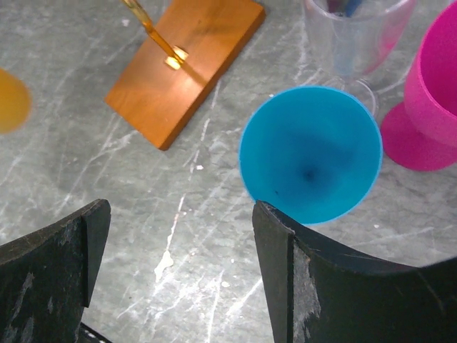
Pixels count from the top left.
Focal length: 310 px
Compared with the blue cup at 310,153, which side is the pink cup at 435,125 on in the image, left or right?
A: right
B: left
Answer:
A
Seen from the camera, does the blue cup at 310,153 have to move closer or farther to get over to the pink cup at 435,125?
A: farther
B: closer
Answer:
B
